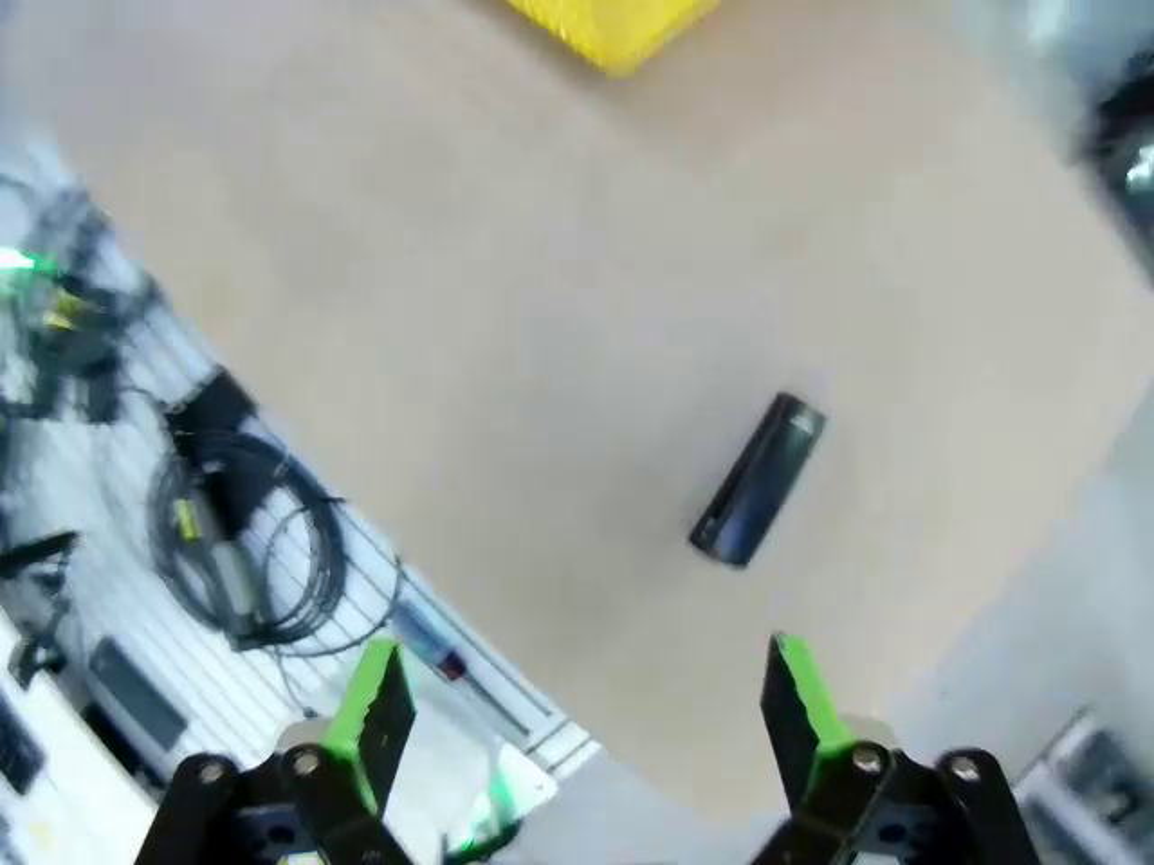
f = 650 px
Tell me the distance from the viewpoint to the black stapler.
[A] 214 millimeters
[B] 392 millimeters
B
